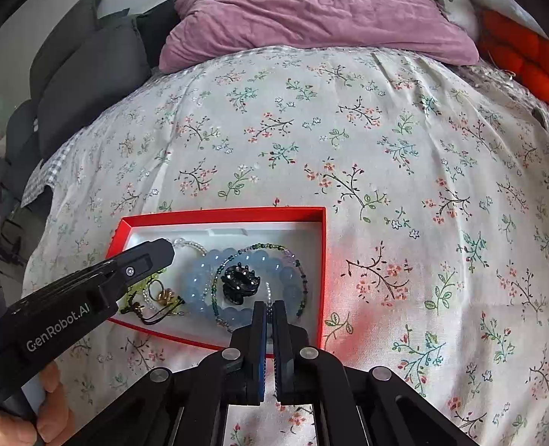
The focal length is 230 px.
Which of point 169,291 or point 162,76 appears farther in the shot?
point 162,76

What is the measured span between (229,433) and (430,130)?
36.9cm

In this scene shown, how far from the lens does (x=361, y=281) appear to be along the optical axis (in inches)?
6.54

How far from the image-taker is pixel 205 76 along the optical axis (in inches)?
13.71

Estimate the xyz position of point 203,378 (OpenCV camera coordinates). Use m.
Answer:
(-0.022, 0.048, 0.058)

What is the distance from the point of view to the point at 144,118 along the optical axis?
34.9cm

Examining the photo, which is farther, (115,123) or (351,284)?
(115,123)

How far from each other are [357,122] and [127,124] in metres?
0.403

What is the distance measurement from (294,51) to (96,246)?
464mm

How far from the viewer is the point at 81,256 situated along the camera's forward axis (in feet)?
0.790

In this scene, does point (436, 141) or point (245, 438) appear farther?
point (436, 141)

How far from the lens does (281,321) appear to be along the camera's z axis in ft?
0.313

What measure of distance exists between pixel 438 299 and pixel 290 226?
127 millimetres

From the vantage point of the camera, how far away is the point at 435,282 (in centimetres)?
14.6

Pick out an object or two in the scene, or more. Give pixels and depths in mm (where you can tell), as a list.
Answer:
- pale blue bead bracelet (208, 269)
- red box (223, 211): 161 mm
- purple pillow (317, 16)

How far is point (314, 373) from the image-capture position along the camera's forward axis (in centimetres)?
6.7

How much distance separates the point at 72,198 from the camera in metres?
0.380

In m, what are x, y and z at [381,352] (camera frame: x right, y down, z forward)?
(0.075, 0.086, 0.130)
